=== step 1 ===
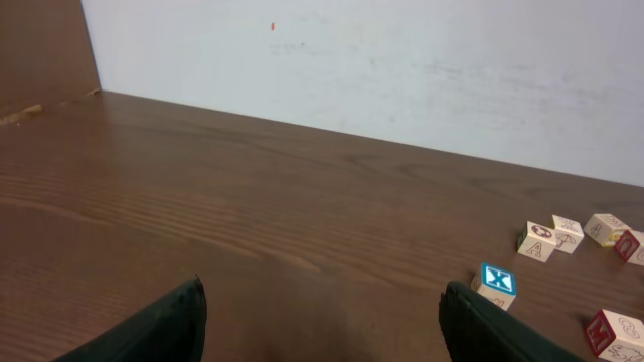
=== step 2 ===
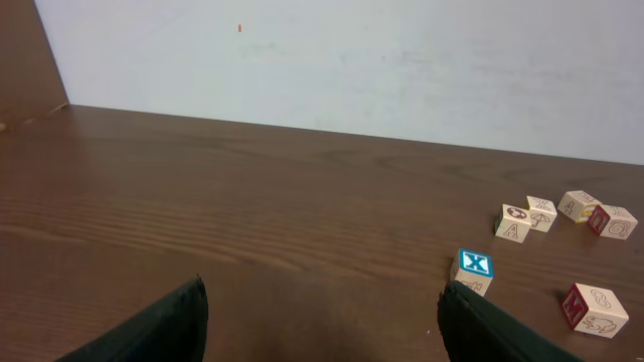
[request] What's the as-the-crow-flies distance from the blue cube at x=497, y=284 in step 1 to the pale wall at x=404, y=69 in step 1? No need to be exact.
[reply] Roughly 15 inches in a straight line.
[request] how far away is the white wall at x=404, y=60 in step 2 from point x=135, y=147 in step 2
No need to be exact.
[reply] Somewhere around 18 inches.
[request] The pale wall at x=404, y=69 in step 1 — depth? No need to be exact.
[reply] It's roughly 21 inches from the lens.
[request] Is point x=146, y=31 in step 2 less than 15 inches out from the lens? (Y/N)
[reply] N.
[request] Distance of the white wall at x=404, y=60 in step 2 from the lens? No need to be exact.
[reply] I'd estimate 21 inches.
